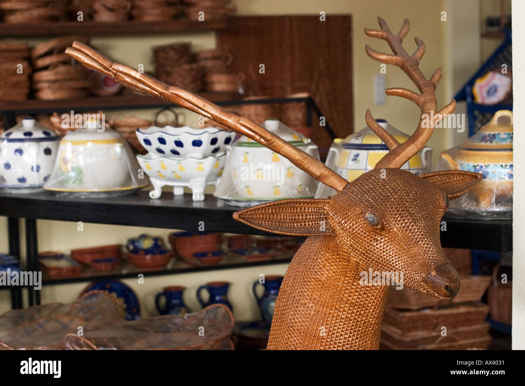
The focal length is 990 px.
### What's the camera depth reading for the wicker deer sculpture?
5.8 feet

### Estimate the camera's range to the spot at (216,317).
8.5 feet

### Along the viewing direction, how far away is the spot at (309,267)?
6.1 feet

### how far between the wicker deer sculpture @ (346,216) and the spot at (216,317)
3.0 feet

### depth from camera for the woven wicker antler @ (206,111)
6.0 feet

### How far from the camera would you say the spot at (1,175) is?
8.4 feet

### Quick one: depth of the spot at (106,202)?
7.8 feet

